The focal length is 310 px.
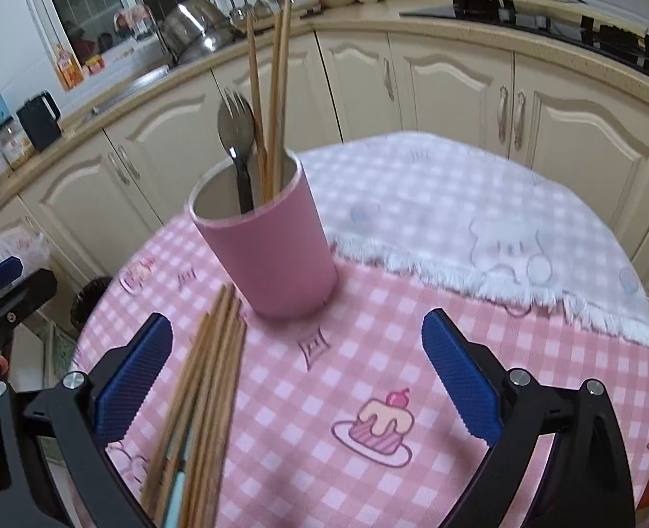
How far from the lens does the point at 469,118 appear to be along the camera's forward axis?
68.0 centimetres

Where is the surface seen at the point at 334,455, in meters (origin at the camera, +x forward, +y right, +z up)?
(0.174, 0.009, -0.124)

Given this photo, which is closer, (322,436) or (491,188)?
(322,436)

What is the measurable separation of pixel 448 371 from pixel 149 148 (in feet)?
3.70

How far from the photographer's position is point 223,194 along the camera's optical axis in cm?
22.2

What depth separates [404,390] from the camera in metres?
0.19

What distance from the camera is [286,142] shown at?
1205 mm

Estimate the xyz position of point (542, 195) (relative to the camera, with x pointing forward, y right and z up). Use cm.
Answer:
(26.1, 22.7, 6.2)

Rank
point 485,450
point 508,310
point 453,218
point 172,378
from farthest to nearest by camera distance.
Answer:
point 453,218
point 172,378
point 508,310
point 485,450

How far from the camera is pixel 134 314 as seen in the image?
0.929 ft

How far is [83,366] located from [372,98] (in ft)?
3.55

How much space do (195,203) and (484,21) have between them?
0.78 m

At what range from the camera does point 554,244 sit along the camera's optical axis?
0.733ft

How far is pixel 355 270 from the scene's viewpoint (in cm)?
26.7

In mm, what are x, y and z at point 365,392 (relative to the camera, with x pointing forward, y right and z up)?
(199, 29, -87)

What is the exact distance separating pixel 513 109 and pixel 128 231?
4.321ft

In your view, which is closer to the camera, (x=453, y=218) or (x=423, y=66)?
(x=453, y=218)

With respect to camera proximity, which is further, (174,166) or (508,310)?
(174,166)

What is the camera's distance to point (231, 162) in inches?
8.66

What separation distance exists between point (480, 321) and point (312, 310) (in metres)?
0.13

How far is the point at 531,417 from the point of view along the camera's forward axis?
5.8 centimetres

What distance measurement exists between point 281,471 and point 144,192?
1112 mm

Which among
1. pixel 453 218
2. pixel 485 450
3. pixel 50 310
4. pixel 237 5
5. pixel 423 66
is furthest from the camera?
pixel 237 5
